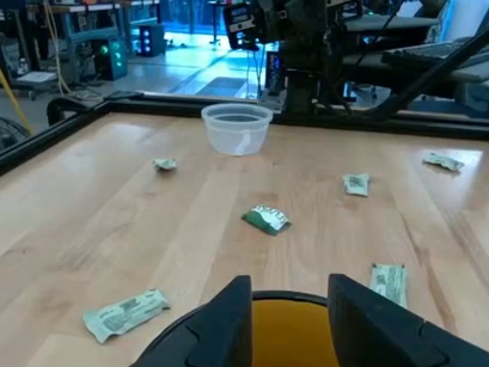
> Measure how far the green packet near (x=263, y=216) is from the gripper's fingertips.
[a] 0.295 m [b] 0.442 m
a
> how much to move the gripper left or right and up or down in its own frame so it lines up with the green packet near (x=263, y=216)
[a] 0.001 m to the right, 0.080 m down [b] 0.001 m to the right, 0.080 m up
a
